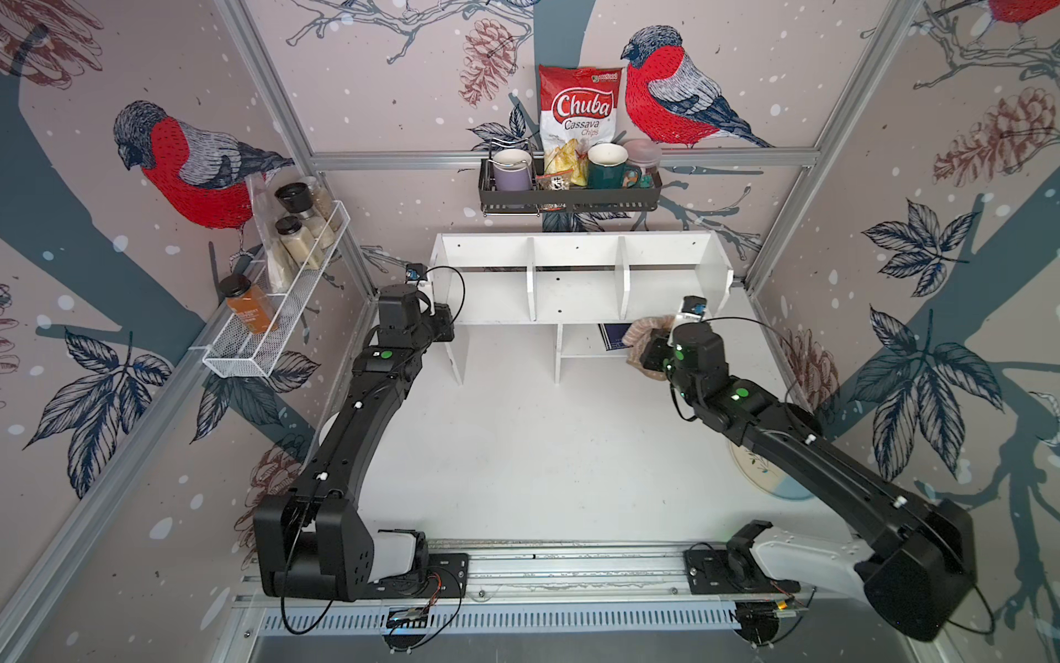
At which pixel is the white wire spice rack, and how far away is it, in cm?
(244, 349), 69.8 cm
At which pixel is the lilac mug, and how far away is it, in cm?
(513, 166), 80.5 cm
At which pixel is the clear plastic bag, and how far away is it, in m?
(281, 271), 0.716 m
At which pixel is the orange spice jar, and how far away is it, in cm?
(253, 307), 67.4 cm
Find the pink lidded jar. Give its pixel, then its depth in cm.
(645, 153), 86.0 cm
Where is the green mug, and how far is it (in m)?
(608, 167), 0.816 m
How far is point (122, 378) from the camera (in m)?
0.542
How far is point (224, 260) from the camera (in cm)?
72.4
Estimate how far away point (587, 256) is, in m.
0.863
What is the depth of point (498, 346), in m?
1.086
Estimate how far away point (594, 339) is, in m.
0.952
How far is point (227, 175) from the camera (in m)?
0.731
